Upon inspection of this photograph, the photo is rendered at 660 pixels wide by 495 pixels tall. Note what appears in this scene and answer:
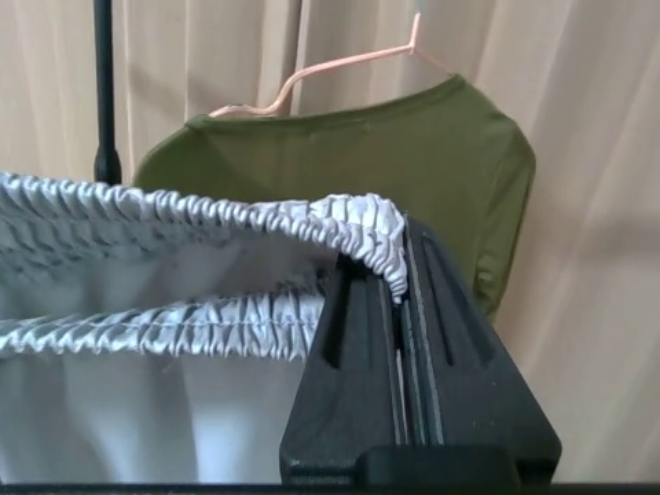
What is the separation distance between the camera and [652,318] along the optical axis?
52.1 cm

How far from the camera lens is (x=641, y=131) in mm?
449

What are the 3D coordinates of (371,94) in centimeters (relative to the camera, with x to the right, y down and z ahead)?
(5.5, -19.2, 55.4)

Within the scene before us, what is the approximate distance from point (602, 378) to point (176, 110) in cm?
71.8

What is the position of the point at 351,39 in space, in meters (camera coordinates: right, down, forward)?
(0.028, -0.251, 0.535)

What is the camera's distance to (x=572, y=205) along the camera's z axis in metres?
0.51

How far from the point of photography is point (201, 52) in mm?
623

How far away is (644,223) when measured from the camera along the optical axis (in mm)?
484

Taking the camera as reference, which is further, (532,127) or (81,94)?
(81,94)

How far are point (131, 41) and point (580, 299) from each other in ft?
2.36

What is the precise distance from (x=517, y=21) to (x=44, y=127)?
0.77m

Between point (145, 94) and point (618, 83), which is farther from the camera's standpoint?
point (145, 94)

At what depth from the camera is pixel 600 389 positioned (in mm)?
584

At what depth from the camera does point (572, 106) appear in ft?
1.53

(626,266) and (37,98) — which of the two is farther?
(37,98)

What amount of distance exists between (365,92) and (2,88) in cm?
66.7

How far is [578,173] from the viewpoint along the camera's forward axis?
491mm

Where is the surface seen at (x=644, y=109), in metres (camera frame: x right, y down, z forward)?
(0.330, -0.145, 0.440)

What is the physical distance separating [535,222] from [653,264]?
14.3cm

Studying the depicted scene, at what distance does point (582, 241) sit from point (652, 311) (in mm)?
125

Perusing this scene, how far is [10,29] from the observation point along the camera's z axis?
741 mm
